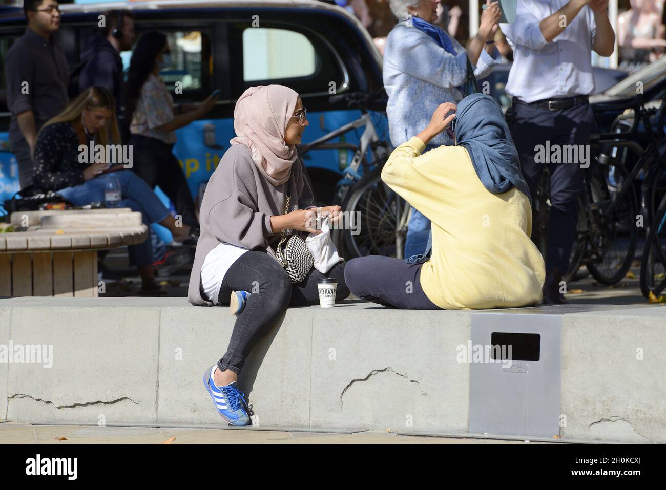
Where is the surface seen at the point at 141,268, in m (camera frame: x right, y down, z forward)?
(-1.48, 0.18, 15.34)

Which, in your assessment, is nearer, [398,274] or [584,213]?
[398,274]

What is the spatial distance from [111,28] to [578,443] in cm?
922

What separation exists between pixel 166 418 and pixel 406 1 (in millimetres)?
3344

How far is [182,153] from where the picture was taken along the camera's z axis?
53.7 feet

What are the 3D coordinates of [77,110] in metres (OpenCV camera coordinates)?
(-1.91, -1.01, 14.81)

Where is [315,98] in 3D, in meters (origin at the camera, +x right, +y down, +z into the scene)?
(-0.15, -1.21, 16.31)

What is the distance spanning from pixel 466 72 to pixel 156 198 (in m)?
4.78

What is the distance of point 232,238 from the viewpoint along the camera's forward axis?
895cm

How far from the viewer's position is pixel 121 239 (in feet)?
36.6

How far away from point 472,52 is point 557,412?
387cm

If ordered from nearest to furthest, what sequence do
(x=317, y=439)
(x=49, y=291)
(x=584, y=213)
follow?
(x=317, y=439)
(x=49, y=291)
(x=584, y=213)

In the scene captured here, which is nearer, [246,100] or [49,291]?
[246,100]

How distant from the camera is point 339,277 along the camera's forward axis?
9.52 meters

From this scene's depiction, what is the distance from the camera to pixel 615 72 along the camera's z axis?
25.5 m

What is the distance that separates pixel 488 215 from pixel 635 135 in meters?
5.56

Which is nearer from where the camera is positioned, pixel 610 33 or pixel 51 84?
pixel 610 33

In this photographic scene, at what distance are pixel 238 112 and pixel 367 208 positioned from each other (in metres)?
4.98

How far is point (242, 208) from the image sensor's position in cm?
891

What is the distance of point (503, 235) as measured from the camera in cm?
840

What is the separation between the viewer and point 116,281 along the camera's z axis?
16344 millimetres

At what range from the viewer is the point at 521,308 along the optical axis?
8711mm

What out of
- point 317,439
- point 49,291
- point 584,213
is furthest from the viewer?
point 584,213
